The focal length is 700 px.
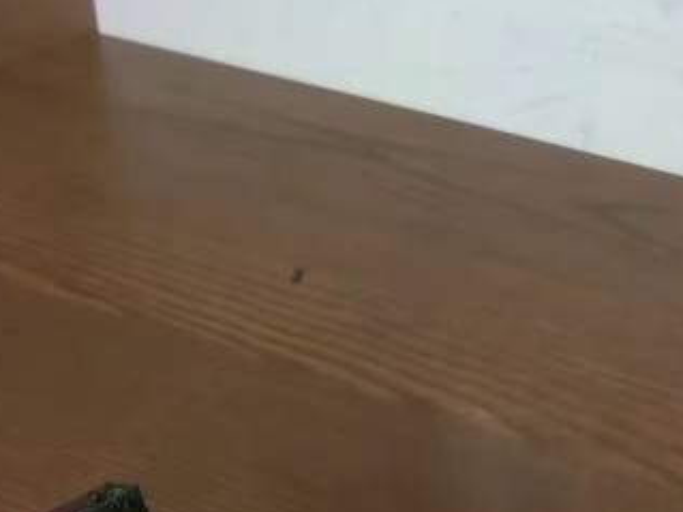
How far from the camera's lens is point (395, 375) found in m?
0.35

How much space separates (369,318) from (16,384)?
6.70 inches

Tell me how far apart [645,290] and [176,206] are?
1.018 ft

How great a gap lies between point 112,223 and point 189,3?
0.32m

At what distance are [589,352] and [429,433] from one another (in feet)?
0.37

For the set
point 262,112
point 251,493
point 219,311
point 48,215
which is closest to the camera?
point 251,493

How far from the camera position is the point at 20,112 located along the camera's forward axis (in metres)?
0.59

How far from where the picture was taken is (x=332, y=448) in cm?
31.3

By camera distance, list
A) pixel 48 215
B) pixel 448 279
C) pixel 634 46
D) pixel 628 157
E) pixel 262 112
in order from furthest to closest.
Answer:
pixel 262 112, pixel 628 157, pixel 634 46, pixel 48 215, pixel 448 279

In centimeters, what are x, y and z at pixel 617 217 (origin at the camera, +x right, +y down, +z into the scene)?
(20.8, -3.0, 49.9)

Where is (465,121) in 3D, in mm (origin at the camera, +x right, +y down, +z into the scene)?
(114, -123, 628)

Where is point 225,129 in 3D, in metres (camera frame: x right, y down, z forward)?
(-0.089, -0.101, 0.585)

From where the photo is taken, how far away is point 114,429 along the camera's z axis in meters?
0.32

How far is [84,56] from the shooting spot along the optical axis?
69.9 cm

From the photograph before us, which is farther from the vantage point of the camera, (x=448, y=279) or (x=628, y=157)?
(x=628, y=157)

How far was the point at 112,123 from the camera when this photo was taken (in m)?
0.58

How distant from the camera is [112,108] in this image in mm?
607

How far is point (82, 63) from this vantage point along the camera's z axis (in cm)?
68.4

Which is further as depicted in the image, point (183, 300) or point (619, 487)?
point (183, 300)

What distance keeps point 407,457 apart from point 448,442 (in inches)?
0.83

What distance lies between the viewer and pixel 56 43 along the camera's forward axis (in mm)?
717

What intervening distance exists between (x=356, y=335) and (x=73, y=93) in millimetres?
379

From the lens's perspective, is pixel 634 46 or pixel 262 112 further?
pixel 262 112
